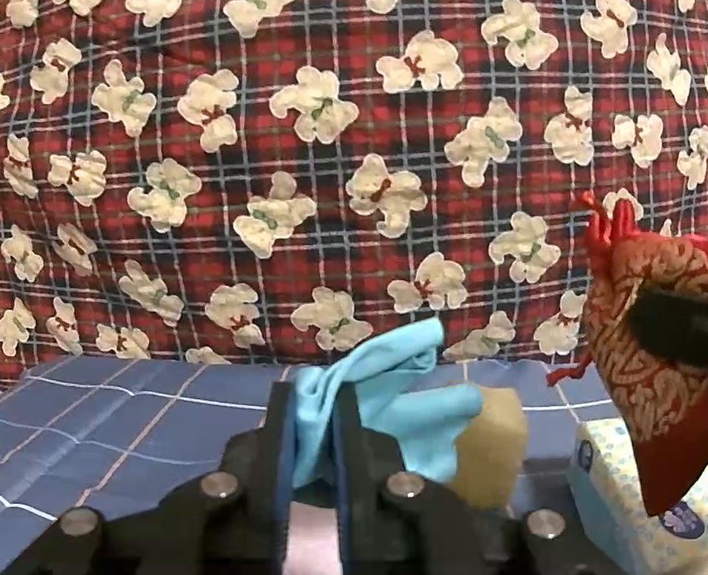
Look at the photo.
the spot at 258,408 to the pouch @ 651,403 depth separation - 10 in
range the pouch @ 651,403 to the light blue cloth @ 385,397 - 3 in
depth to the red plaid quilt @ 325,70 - 14 in
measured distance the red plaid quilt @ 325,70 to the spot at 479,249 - 8 in
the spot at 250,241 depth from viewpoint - 16 in
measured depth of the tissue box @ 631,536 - 6 in
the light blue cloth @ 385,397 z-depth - 5 in
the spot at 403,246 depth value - 16 in
